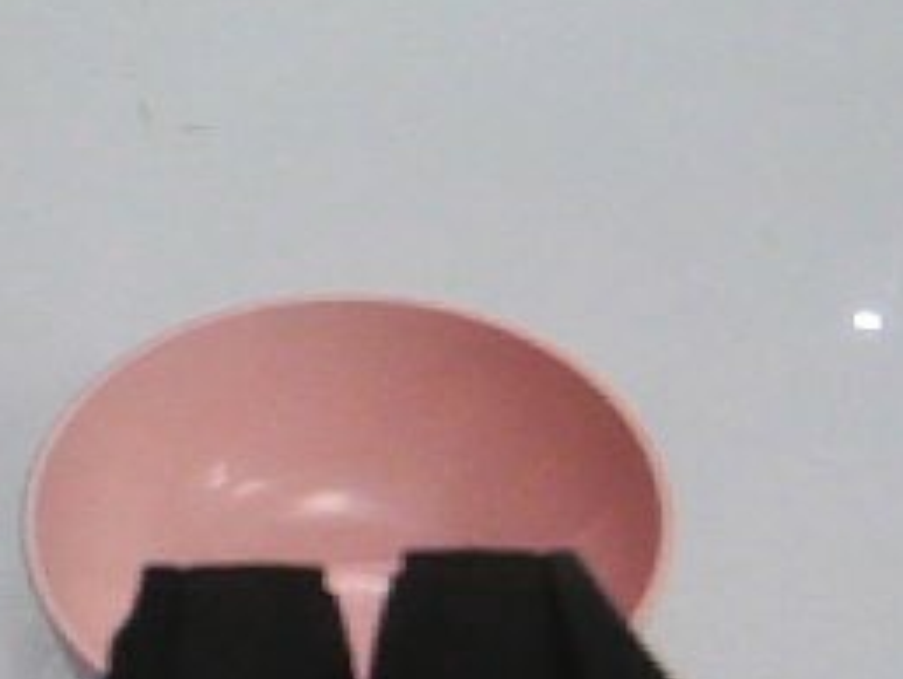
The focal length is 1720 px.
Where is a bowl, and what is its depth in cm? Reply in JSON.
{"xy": [344, 435], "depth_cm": 40.5}
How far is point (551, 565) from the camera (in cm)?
11.0
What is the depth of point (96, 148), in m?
0.576
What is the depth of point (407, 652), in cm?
9.6
